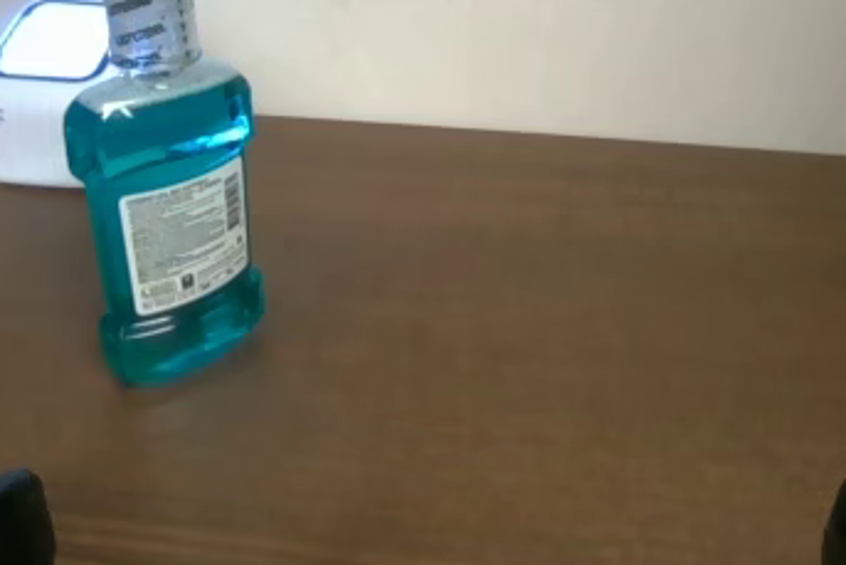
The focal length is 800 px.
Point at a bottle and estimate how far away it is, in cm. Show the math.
Position in the image: (159, 124)
Endpoints: (77, 177), (245, 167)
Span in the image = sqrt((245 - 77)**2 + (177 - 167)**2) = 168 px
True span ~ 6.6 cm
Distance = focal length * true span / span in the image = 800 * 6.6 / 168 = 31.4 cm
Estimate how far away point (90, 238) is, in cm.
46.3
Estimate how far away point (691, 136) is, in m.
0.643
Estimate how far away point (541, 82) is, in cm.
62.4
